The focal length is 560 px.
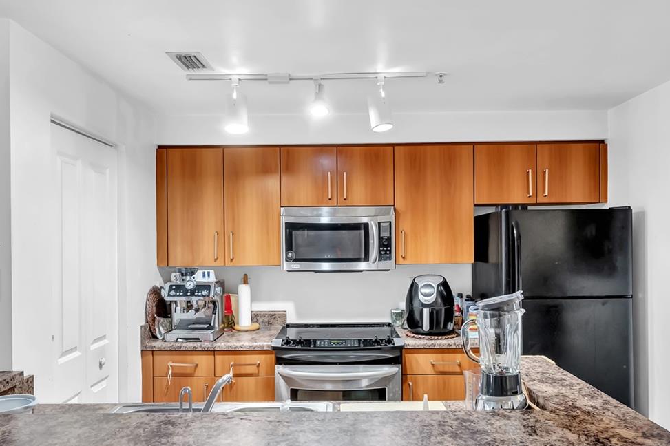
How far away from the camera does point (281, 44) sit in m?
2.24

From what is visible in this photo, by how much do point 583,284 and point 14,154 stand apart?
112 inches

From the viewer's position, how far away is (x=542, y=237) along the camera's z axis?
3.15m

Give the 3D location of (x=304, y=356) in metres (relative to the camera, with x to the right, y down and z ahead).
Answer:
(-0.18, 0.79, 3.26)

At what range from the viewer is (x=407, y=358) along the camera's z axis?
10.9 ft

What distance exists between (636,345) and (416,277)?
4.34ft

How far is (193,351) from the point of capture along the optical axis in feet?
10.9

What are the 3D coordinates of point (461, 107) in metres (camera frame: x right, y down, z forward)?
(0.76, -0.70, 3.42)

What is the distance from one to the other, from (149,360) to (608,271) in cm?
274

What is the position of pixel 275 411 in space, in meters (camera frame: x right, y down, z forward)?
(-0.15, 0.47, 1.37)

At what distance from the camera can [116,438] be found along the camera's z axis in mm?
1127

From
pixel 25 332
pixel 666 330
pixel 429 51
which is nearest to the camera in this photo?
pixel 25 332

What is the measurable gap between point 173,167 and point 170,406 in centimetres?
201

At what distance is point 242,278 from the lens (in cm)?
388

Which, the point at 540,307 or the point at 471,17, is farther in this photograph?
the point at 540,307

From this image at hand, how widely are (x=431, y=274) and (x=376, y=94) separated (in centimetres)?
130

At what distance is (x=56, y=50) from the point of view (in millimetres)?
2287

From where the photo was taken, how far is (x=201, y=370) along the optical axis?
3.32 metres

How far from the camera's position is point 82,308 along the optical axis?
2598 millimetres

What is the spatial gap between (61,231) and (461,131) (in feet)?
7.90

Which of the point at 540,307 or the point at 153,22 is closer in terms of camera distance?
the point at 153,22

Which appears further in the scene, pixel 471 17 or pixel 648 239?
pixel 648 239

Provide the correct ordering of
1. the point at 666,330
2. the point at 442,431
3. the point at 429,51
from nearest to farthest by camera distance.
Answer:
the point at 442,431, the point at 429,51, the point at 666,330
